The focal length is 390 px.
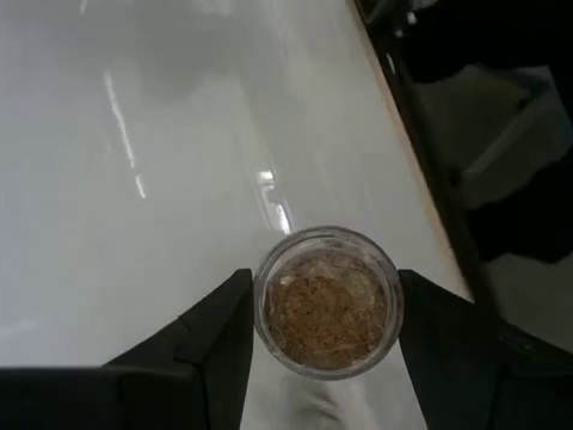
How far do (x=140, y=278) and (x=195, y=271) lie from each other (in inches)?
1.56

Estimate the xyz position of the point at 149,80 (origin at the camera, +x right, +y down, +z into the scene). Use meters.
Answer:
(-0.102, -0.100, 0.290)

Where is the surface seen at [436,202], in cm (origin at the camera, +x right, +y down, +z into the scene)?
(11.6, -1.0, 29.9)

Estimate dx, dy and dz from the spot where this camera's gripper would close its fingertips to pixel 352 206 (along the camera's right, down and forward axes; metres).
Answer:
(0.039, -0.027, 0.185)

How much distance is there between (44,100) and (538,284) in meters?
0.40

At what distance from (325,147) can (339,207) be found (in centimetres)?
4.7

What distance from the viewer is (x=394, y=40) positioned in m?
0.30

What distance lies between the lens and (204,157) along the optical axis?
0.29 meters

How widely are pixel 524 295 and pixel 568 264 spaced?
45mm

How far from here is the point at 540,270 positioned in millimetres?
301

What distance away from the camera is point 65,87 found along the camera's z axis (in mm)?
285

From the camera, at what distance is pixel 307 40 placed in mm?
300

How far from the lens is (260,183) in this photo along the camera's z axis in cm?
29.0

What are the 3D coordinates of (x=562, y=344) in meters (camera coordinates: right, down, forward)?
(0.218, 0.102, 0.298)

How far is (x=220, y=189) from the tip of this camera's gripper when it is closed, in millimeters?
193

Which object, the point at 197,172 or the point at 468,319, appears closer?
the point at 468,319

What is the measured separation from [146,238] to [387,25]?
0.25 m

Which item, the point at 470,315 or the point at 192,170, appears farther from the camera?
the point at 192,170

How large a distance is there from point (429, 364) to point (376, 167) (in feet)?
0.75

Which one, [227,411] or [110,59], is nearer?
[227,411]

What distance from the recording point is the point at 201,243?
285 mm

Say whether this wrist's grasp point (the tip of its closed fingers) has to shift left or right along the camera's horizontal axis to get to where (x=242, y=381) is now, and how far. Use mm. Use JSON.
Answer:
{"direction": "left", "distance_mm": 21}

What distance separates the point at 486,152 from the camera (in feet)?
1.00

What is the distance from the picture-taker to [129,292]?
0.28 m

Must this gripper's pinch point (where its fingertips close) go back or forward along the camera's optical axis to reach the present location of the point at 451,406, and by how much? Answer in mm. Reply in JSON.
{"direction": "back", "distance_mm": 35}
